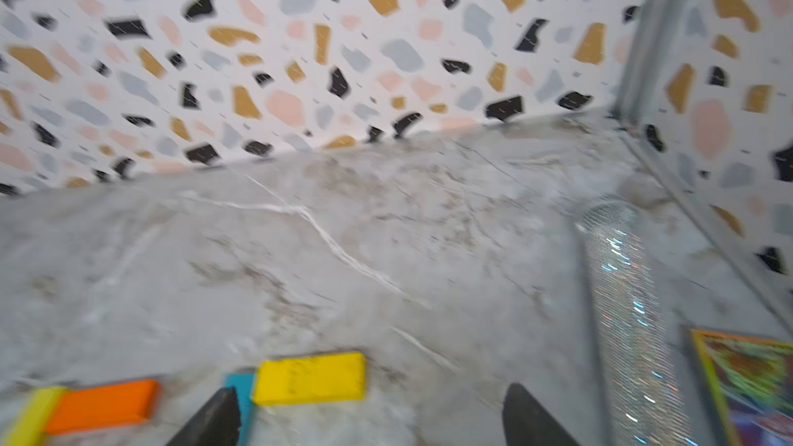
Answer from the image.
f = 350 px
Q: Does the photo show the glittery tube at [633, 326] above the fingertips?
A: yes
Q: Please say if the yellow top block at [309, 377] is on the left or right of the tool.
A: left
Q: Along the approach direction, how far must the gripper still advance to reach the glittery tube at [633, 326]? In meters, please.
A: 0.119
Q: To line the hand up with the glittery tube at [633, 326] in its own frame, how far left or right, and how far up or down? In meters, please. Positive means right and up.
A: [+0.181, -0.090]
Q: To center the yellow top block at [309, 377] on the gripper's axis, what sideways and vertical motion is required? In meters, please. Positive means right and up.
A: [-0.051, -0.153]
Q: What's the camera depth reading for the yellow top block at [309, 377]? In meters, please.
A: 0.279
